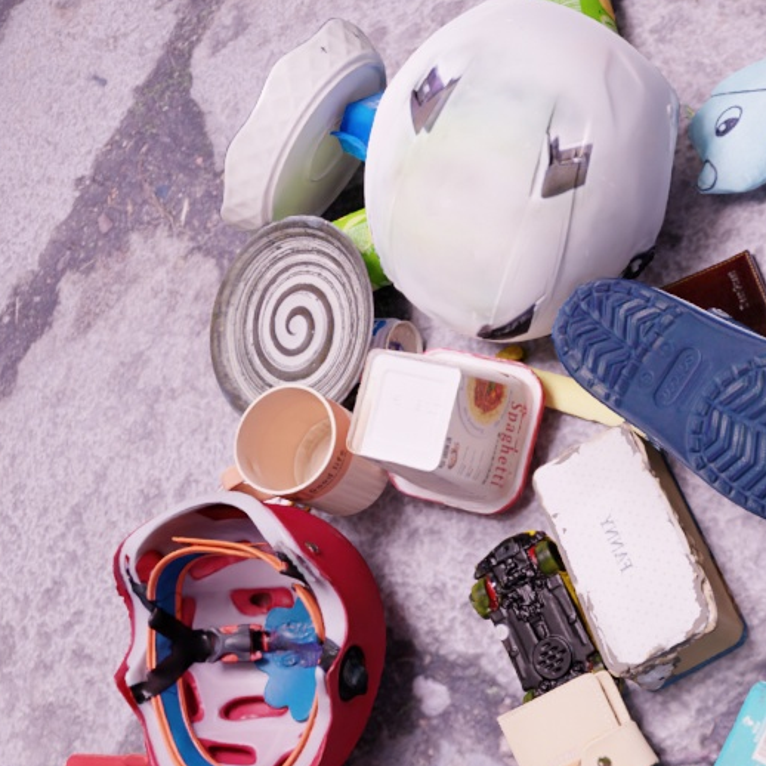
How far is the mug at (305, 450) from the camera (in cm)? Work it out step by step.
Edges: (235, 433), (388, 480)
Real size ~ 12.1 cm
Size in the image = sqrt((388 - 235)**2 + (480 - 433)**2) = 160 px
Focal length ~ 1360 px
Distance = focal length * real size / size in the image = 1360 * 12.1 / 160 = 102.8 cm
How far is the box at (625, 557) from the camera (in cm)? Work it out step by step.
Edges: (576, 446), (690, 671)
Real size ~ 17.0 cm
Size in the image = sqrt((690 - 576)**2 + (671 - 446)**2) = 252 px
Distance = focal length * real size / size in the image = 1360 * 17.0 / 252 = 91.7 cm
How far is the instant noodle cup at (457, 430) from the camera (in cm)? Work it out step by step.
Edges: (354, 407), (535, 447)
Real size ~ 13.4 cm
Size in the image = sqrt((535 - 354)**2 + (447 - 407)**2) = 185 px
Distance = focal length * real size / size in the image = 1360 * 13.4 / 185 = 98.5 cm
